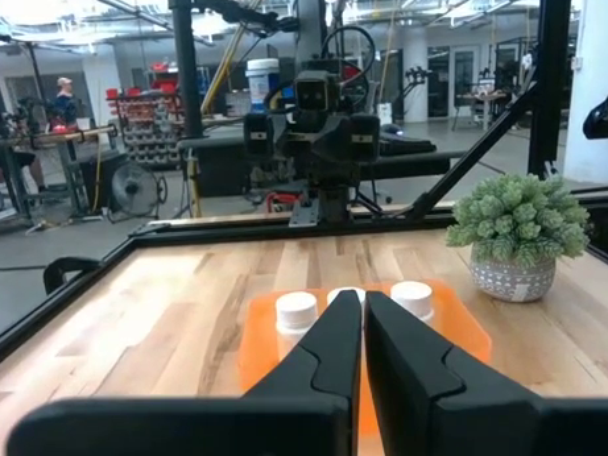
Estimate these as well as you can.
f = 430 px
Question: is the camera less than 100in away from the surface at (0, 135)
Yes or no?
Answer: No.

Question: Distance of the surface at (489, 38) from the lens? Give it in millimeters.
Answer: Around 3487mm.

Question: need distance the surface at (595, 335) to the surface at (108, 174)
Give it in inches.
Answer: Around 140.4in.

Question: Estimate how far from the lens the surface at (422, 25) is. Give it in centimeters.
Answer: Around 345.4cm.

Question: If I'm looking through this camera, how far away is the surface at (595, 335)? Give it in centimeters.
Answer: Around 32.6cm.

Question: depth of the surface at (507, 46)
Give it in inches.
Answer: Around 136.2in.

